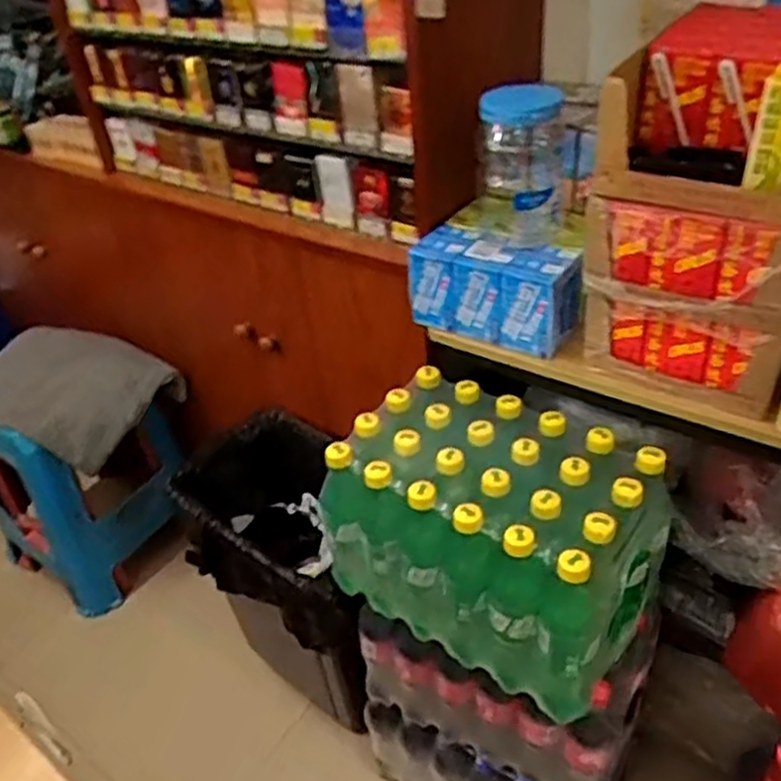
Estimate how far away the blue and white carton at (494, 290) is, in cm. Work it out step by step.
Edges: (408, 273), (580, 307)
Real size ≈ 21.9 cm
Size in the image = √((580 - 408)² + (307 - 273)²) = 175 px
Focal length ≈ 760 px
Distance = focal length × real size / size in the image = 760 × 21.9 / 175 = 95.1 cm
